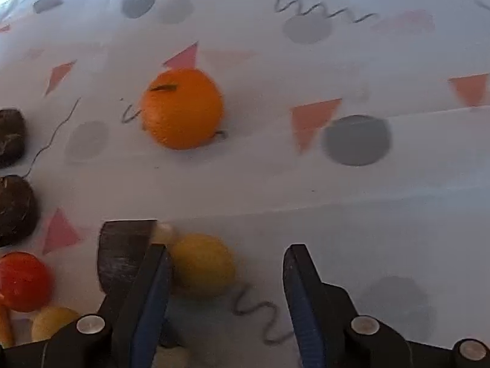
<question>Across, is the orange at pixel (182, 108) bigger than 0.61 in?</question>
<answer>Yes.</answer>
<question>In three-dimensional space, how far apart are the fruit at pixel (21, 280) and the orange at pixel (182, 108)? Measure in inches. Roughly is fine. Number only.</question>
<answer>4</answer>
